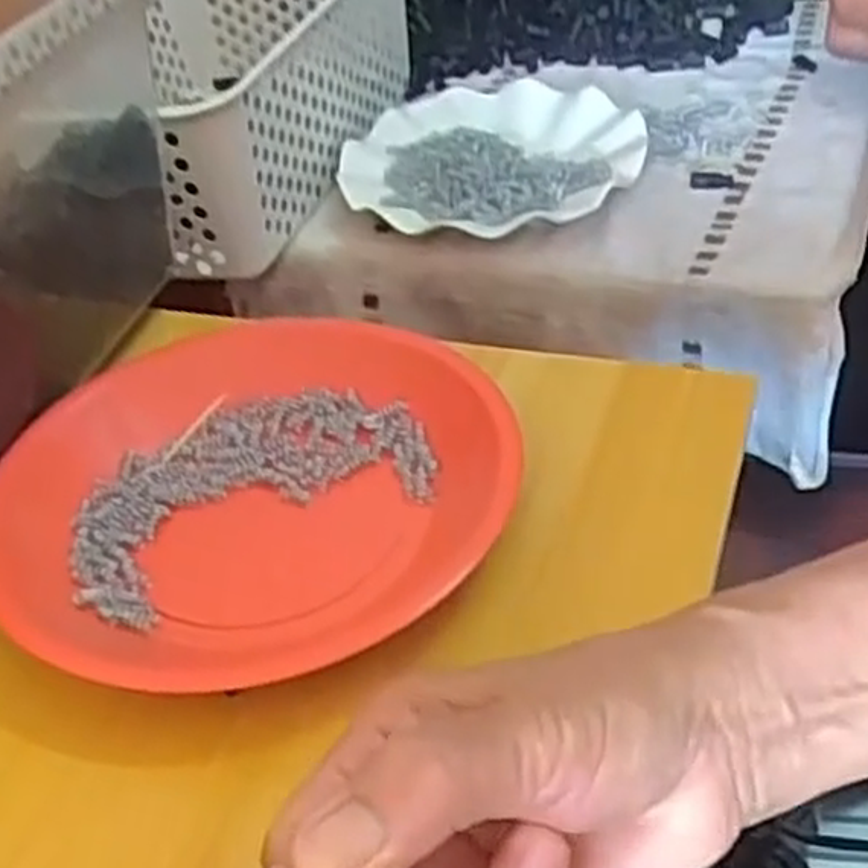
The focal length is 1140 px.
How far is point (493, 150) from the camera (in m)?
0.702
